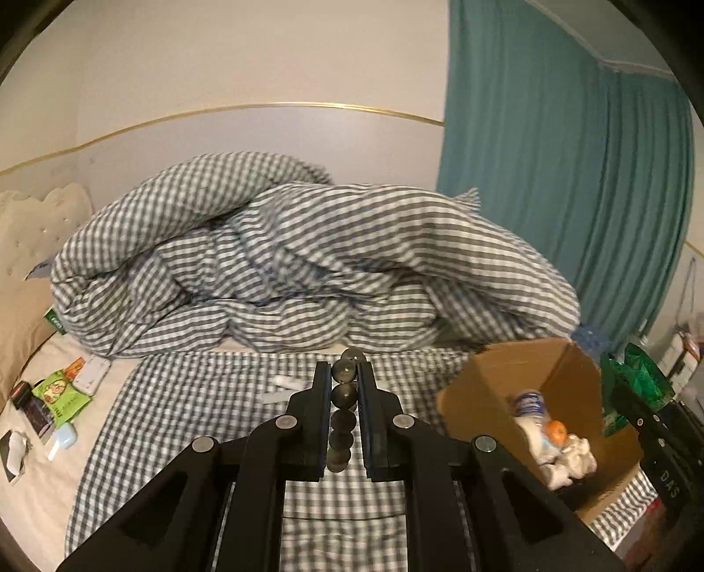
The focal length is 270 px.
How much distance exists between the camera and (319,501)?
0.289m

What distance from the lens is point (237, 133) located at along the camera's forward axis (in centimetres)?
101.5

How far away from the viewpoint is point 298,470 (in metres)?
0.062

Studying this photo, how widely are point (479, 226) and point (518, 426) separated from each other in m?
0.307

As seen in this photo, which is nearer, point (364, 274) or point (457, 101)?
point (364, 274)

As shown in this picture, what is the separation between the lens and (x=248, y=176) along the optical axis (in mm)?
469

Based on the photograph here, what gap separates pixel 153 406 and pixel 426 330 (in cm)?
55.5

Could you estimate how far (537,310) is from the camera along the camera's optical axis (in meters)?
0.361

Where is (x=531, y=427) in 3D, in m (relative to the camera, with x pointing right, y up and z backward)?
(0.298, -0.197, -0.315)

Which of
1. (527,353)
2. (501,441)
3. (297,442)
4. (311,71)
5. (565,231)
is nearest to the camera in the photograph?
(297,442)

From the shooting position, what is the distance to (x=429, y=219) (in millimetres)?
400

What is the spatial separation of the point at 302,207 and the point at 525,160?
1659 mm

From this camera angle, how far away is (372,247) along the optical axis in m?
0.438

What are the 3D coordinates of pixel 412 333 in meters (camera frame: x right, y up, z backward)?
(0.142, -0.064, -0.527)

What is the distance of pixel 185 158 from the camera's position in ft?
3.358

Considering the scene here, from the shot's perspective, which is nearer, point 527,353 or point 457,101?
point 527,353

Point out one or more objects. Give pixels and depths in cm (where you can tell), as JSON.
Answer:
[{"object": "teal curtain", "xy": [572, 198]}, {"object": "white tube", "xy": [286, 383], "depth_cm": 45.4}, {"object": "dark bead bracelet", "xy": [343, 396]}, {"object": "bunched grey-checked duvet", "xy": [308, 273], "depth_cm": 47.1}, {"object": "box", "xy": [475, 400], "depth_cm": 30.7}, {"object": "green packet", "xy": [638, 374]}]

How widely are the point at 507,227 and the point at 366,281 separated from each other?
1.549m
